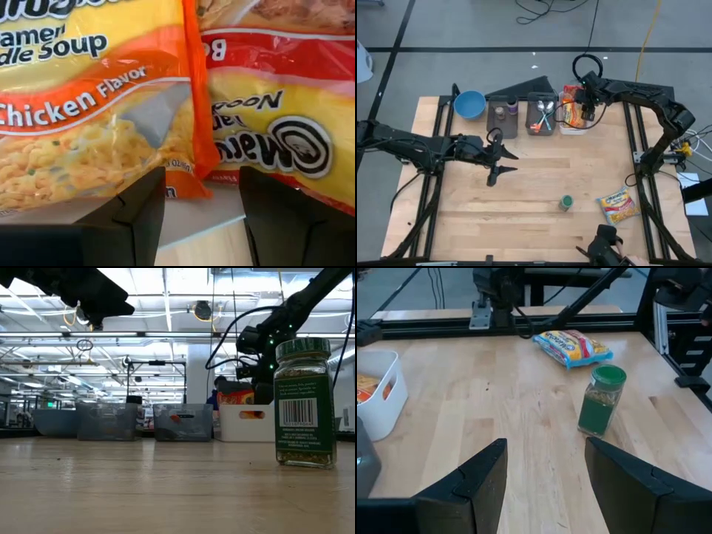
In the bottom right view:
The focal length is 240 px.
The bin @ (387, 397) lies roughly 33.2 cm from the fingertips.
The range from the camera to the spice jar @ (600, 401) is 31.9 cm.
In the left-right direction, the spice jar @ (600, 401) is displaced from the claw by 9.4 cm to the right.
